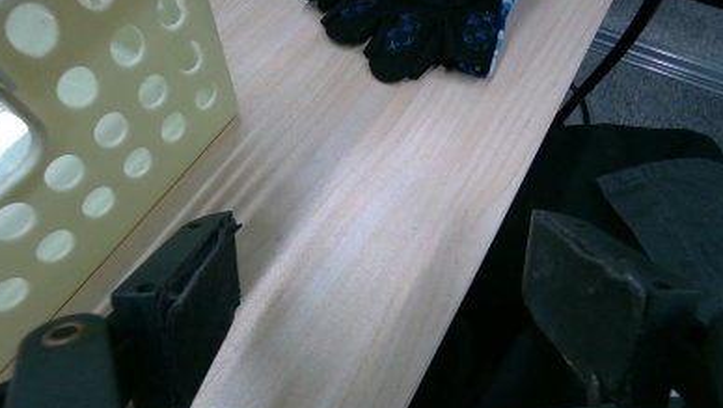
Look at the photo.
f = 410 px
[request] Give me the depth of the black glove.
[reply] around 16.6 centimeters
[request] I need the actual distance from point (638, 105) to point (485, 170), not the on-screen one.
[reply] around 116.3 centimeters
